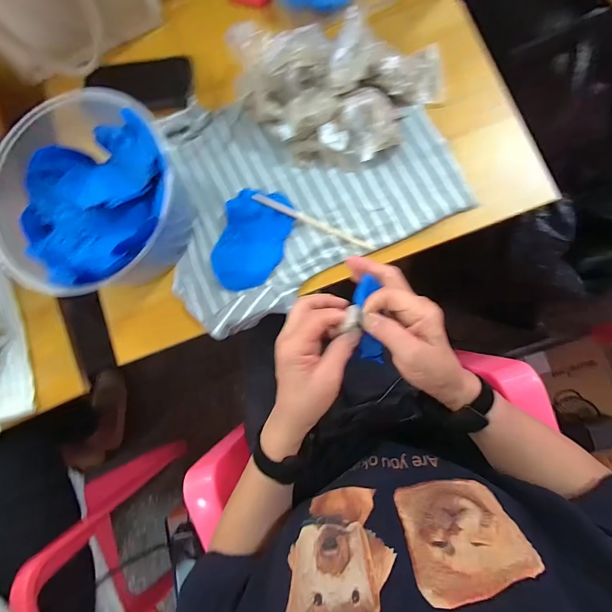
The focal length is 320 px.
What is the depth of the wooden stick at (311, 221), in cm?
40.6
